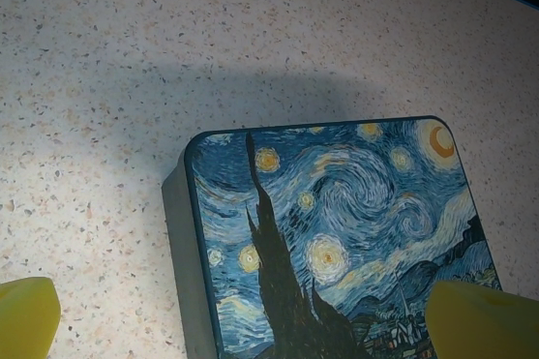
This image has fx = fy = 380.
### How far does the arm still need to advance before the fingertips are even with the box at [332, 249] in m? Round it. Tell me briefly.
0.08 m ahead.

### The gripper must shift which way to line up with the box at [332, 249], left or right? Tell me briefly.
Right for the box at [332, 249].

